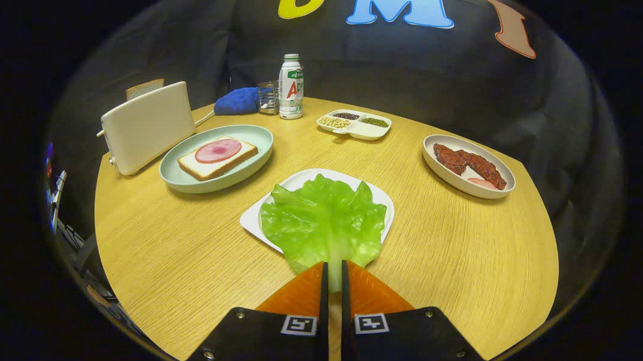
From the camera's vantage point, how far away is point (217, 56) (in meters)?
0.796

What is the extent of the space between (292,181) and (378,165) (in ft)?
0.513

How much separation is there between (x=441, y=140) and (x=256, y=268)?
1.513ft

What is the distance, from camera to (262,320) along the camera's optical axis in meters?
0.061

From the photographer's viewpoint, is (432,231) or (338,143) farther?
(338,143)

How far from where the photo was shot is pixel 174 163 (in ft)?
1.016

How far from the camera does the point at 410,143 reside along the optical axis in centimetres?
42.2

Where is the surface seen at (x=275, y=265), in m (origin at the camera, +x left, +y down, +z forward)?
(0.048, 0.098, 0.179)

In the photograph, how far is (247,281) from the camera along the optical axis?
16.1cm

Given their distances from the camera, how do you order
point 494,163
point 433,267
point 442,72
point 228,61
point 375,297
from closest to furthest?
1. point 375,297
2. point 433,267
3. point 494,163
4. point 442,72
5. point 228,61

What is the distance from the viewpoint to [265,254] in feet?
0.623

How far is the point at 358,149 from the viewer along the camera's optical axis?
0.386 metres

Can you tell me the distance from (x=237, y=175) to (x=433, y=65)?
666 millimetres

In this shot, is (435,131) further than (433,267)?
Yes

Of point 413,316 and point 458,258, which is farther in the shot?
point 458,258

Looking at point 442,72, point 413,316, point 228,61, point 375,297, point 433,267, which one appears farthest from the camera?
point 228,61

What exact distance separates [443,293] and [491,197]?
21.4 cm

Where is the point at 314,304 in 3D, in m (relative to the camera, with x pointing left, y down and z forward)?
(0.005, 0.074, 0.085)

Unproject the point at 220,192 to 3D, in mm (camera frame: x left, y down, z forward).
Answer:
(154, 20, 273)

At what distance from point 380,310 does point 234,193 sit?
257 mm

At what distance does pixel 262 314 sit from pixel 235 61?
1.302m

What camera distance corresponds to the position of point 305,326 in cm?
5.9

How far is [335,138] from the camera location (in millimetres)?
429
